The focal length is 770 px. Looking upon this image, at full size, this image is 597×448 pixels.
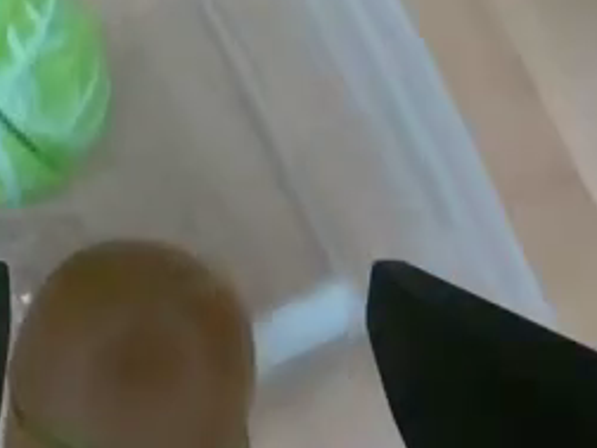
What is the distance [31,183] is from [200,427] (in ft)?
0.191

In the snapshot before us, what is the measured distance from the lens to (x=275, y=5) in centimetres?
19.4

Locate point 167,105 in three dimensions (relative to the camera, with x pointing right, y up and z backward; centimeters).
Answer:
(-3.3, 3.0, -18.9)

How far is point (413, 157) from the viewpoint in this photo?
203mm

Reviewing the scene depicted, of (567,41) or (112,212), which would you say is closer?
(112,212)

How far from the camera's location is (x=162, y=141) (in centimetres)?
19.0

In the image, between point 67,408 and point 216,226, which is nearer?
point 67,408

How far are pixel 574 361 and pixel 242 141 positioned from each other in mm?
124

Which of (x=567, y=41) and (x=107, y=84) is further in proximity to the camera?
(x=567, y=41)

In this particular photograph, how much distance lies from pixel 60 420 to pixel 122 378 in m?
0.014

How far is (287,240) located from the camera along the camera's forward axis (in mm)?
198

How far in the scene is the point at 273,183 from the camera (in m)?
0.196

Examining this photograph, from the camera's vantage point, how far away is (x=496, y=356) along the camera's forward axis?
84 millimetres

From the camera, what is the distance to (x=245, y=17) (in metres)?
0.193

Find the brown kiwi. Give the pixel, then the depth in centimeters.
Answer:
[126, 394], 14.1 centimeters

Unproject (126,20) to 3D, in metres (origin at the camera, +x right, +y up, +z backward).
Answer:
(-0.043, 0.051, -0.186)

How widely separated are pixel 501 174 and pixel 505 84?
2.3 cm

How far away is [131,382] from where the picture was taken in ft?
0.465
